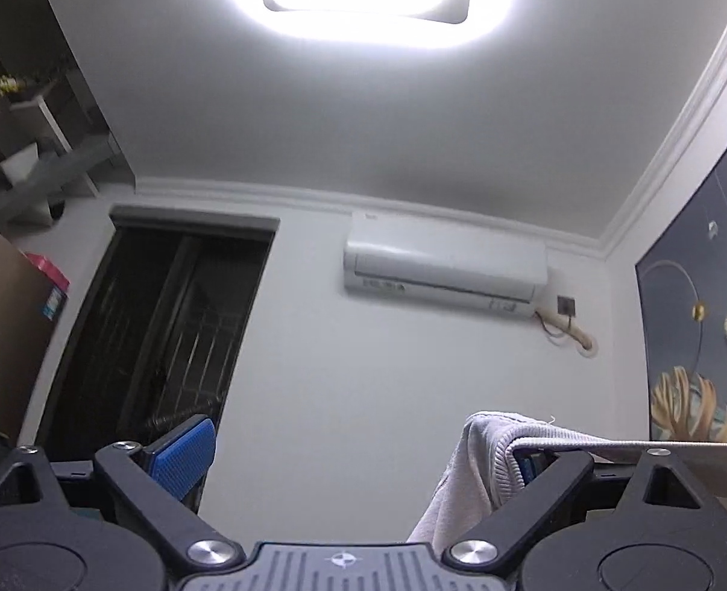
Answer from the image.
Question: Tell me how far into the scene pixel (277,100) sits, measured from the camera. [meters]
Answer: 1.557 meters

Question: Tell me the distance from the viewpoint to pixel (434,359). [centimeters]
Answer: 172.1 centimeters

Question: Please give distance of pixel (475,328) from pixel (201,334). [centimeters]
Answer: 116.2 centimeters

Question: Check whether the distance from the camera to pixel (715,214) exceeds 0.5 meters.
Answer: yes

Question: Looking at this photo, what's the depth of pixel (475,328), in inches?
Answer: 70.2 inches

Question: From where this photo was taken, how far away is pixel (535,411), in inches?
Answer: 63.8 inches

